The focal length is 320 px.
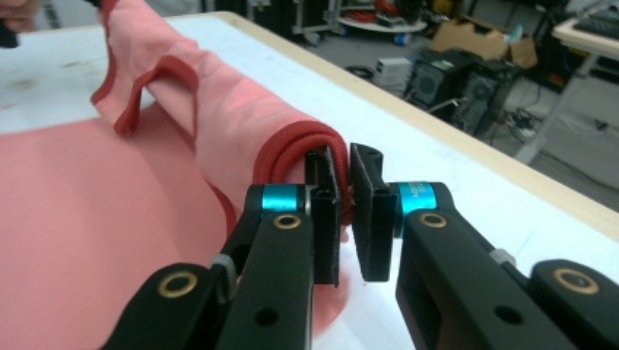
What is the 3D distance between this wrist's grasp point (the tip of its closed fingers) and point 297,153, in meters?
0.03

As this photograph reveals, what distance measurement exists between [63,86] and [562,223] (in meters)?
0.56

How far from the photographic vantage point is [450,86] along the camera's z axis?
1.47 m

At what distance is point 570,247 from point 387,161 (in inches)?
6.66

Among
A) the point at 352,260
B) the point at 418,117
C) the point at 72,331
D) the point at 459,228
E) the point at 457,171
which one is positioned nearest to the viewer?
the point at 459,228

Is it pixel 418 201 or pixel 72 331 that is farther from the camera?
pixel 72 331

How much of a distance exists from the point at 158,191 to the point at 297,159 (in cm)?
18.0

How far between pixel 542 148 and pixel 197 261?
1851 mm

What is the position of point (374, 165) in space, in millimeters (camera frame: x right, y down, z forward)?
(21, -3, 100)

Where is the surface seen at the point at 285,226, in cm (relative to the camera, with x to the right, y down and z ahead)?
(-0.5, 1.2, 7.3)

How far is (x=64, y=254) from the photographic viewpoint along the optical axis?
0.698ft

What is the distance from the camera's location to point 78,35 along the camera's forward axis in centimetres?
50.8

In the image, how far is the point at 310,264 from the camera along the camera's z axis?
6.2 centimetres

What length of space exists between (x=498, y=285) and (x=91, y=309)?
0.22 meters

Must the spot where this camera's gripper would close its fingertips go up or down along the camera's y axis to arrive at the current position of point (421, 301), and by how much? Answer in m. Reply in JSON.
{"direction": "down", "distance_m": 0.021}

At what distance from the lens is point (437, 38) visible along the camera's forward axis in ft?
7.32

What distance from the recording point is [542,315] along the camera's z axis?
1.89 inches

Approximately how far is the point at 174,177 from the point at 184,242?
0.07 meters

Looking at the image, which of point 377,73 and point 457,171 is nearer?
point 457,171

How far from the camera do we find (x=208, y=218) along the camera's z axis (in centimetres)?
24.6

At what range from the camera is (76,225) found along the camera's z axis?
0.23 meters

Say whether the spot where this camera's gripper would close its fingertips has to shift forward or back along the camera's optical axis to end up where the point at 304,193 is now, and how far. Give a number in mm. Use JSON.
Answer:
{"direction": "back", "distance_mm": 20}

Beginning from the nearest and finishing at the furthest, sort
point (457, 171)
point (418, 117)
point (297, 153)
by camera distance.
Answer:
point (297, 153), point (457, 171), point (418, 117)

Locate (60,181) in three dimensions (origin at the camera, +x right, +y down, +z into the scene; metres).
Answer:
(-0.207, 0.005, 0.263)

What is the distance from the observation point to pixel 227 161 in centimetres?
17.2

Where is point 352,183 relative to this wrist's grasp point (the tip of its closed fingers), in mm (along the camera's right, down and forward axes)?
(6, -6, -3)

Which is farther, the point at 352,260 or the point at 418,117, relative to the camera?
the point at 418,117
